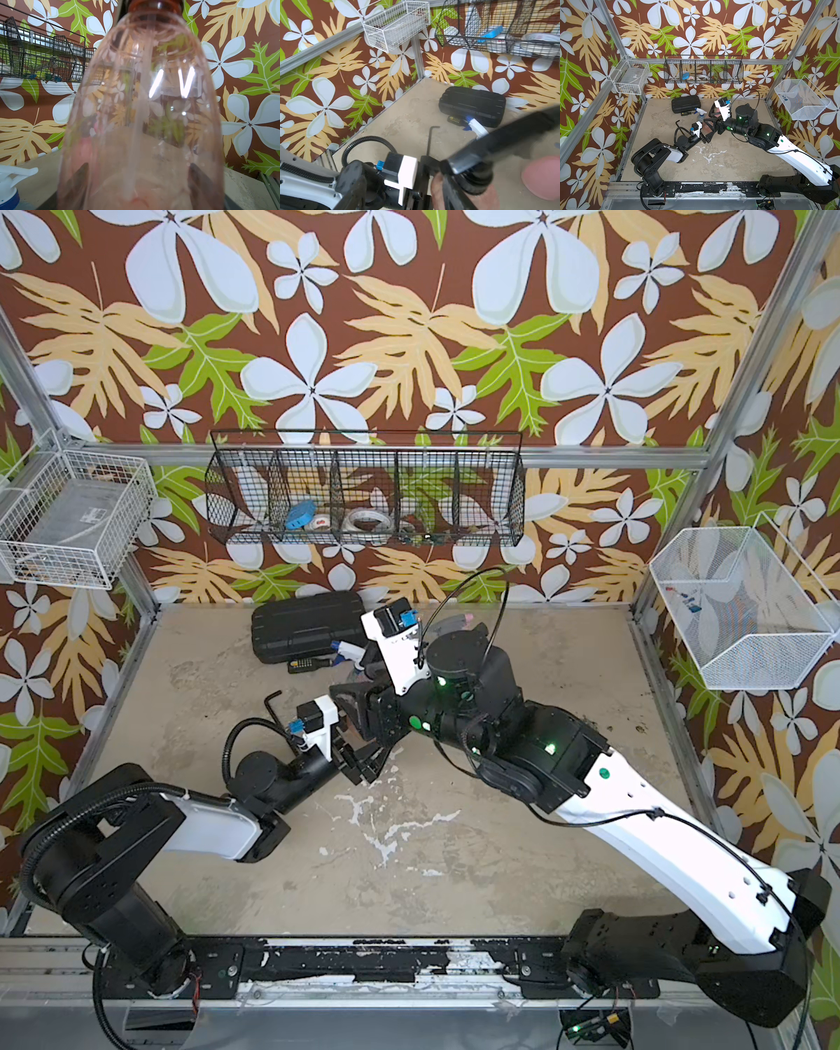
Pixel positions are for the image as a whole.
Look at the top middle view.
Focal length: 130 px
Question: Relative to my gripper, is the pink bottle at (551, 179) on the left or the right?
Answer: Right.

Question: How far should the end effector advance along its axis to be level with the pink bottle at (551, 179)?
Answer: 5.3 inches.

